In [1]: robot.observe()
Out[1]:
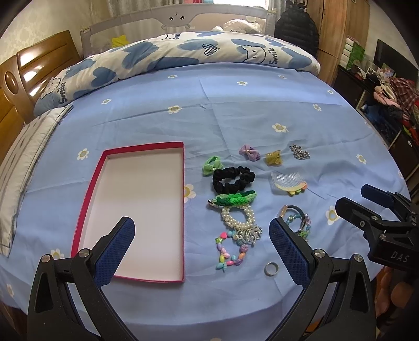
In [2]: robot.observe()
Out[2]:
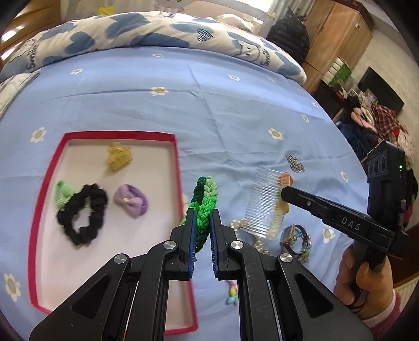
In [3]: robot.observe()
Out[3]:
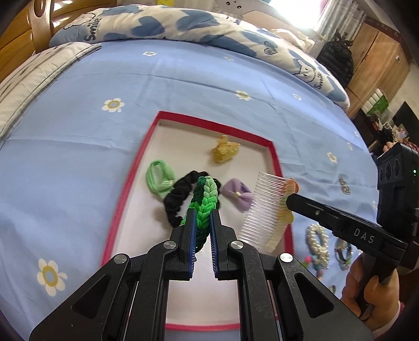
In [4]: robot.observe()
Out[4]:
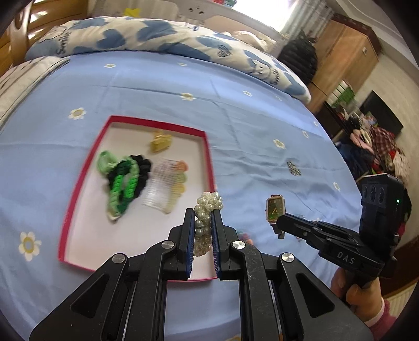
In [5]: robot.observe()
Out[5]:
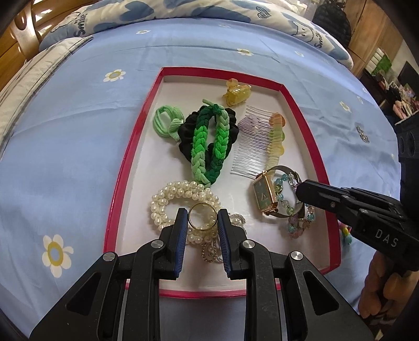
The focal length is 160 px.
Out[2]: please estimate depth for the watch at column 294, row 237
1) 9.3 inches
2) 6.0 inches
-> 1
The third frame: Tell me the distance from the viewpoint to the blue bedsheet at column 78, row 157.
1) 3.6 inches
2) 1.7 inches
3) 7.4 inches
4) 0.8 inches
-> 3
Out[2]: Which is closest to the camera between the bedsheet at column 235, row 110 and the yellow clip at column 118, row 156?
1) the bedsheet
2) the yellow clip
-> 2
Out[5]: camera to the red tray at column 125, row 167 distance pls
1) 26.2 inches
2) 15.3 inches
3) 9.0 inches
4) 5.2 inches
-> 4
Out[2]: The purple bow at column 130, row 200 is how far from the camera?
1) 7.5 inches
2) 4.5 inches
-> 1
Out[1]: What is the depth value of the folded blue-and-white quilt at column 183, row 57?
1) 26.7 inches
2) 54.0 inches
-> 1
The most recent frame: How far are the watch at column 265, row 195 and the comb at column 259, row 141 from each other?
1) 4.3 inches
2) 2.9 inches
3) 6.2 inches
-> 2
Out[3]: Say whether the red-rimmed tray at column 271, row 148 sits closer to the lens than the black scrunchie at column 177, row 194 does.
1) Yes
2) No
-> 2
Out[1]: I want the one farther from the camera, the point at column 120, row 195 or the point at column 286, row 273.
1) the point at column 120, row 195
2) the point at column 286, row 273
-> 1
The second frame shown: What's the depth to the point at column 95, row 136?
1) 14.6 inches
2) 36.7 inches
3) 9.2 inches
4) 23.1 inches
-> 3
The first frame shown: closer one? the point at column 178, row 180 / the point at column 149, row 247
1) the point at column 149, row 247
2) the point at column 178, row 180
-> 1
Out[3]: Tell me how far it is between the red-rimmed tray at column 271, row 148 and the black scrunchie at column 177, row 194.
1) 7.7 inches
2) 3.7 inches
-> 1
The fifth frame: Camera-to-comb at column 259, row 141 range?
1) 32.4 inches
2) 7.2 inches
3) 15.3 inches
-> 2
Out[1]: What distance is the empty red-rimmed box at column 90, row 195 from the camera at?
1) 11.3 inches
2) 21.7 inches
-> 1
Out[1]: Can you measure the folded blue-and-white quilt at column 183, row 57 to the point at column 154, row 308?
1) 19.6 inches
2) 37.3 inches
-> 2
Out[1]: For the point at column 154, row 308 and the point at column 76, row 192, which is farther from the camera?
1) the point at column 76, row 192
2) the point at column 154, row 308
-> 1
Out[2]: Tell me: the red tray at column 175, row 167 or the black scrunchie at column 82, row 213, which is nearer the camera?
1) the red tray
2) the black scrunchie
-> 2
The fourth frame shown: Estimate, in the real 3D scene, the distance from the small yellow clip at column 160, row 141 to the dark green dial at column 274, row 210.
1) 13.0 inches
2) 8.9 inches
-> 2
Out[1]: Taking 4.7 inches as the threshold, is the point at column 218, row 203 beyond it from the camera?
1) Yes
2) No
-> 1
